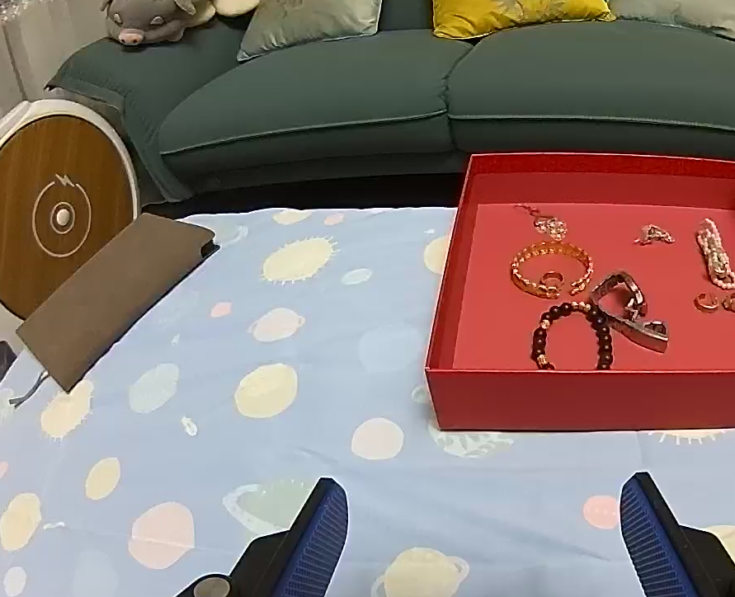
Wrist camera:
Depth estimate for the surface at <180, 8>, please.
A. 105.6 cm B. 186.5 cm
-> A. 105.6 cm
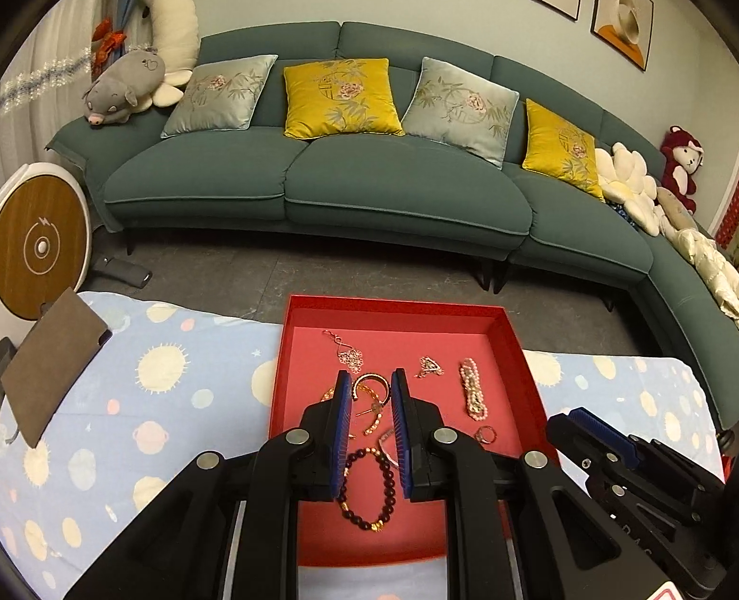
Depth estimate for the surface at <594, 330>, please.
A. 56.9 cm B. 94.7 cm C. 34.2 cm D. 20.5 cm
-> B. 94.7 cm
